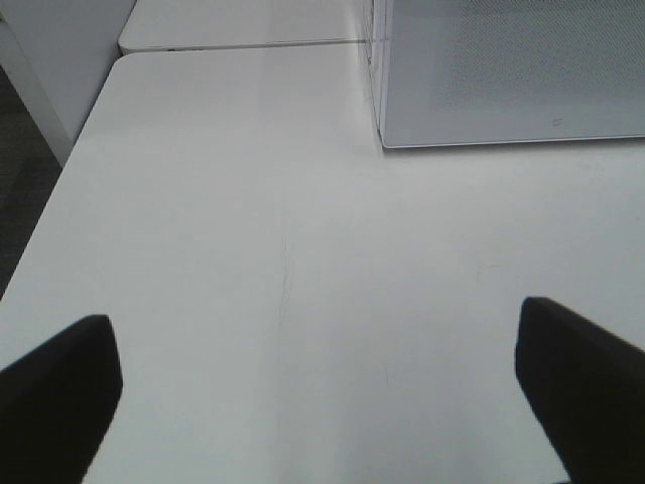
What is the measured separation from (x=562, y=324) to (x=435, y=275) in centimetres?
33.0

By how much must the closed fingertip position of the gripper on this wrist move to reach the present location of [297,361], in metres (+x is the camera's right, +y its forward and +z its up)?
(-0.017, 0.261, -0.076)

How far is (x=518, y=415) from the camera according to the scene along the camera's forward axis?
1.133 feet

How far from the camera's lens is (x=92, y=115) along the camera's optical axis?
622 millimetres

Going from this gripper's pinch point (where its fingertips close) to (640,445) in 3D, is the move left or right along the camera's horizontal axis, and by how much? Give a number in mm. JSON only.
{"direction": "right", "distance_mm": 52}

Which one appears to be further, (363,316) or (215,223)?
(215,223)

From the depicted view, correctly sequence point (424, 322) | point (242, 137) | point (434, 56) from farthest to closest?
point (242, 137) → point (434, 56) → point (424, 322)

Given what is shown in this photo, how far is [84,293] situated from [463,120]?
39.1 cm

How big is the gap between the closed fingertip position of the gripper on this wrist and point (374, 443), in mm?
250

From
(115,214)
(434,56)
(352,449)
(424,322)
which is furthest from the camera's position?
(115,214)

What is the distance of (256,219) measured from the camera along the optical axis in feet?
1.59

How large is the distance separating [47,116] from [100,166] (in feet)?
0.32

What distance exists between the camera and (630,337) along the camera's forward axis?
14.93 inches

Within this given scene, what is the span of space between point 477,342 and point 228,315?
0.655 ft

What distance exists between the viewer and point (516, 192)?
489 millimetres

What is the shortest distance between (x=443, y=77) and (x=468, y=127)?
0.07 metres

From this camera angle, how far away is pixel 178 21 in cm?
78.6

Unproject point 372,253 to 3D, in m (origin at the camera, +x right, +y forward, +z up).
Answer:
(0.047, 0.448, -0.030)

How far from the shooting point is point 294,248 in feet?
1.50

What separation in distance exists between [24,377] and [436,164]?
0.47 meters

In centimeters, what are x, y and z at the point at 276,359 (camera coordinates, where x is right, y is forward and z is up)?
(-3.4, 38.4, -10.7)

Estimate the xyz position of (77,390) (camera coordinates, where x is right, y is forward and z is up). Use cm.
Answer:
(-4.9, 10.2, -3.5)

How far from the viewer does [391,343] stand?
0.39 m

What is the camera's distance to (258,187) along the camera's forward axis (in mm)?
516

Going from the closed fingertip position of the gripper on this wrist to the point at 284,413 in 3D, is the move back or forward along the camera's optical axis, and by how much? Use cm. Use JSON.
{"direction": "forward", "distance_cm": 23.4}

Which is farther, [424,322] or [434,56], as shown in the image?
[434,56]
